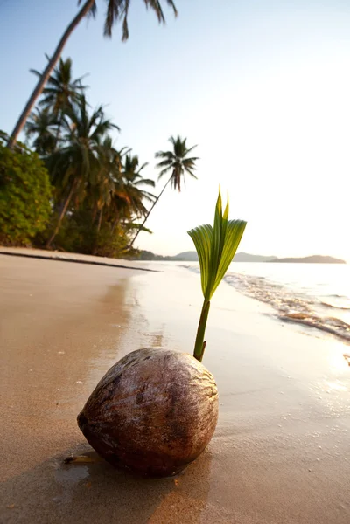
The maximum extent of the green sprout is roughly 0.312 m.
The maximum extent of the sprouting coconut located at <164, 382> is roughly 0.381 m.
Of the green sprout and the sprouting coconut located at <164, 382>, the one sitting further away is the green sprout.
